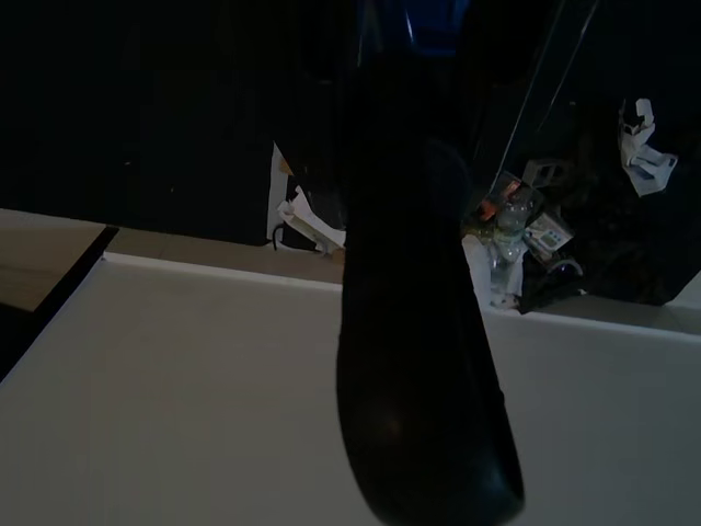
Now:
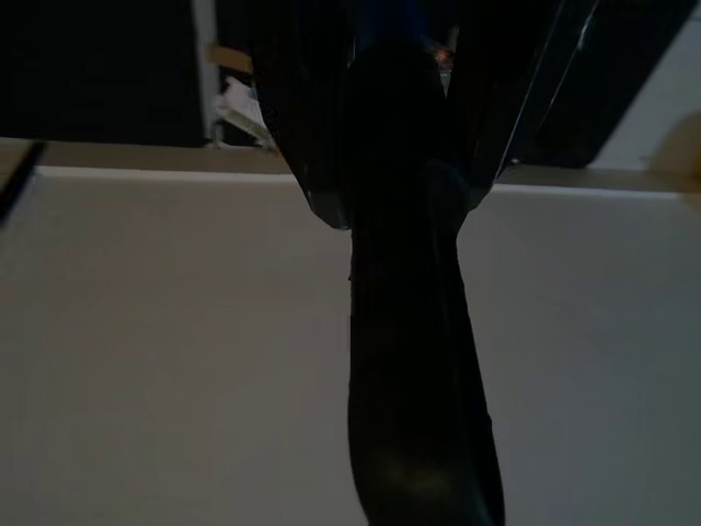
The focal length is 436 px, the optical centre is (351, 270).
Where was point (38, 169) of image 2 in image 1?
[104, 254]
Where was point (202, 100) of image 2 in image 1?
[269, 204]
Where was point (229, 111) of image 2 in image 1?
[293, 217]
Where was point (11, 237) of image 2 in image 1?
[63, 323]
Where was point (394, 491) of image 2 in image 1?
on the gripper
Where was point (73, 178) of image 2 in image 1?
[134, 266]
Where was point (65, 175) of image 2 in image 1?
[127, 263]
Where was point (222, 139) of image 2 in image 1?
[281, 241]
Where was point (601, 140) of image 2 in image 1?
[683, 280]
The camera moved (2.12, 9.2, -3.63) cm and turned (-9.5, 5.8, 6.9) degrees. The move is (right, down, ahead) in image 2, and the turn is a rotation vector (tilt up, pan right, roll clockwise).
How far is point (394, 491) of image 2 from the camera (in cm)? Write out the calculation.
Same point in image 1: it moves with the camera, so can't triangulate
Depth by eye ~ 5.9 cm
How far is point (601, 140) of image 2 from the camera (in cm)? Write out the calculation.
Same point in image 1: (683, 280)
Lens distortion: small
Corrected for the turn = (683, 280) rotated by (9.5, -5.8, -6.9) degrees = (618, 174)
Disparity in y = 174 - 140 = 34 px
Pixels from centre = 174 - 270 = -96 px
Depth = (focal length * move down - pixels from centre * move ahead) / disparity = (436 * 9.2 - (-96) * (-3.63)) / 34 = (4011.2 - 348.48) / 34 = 3662.72 / 34 = 107.7 cm
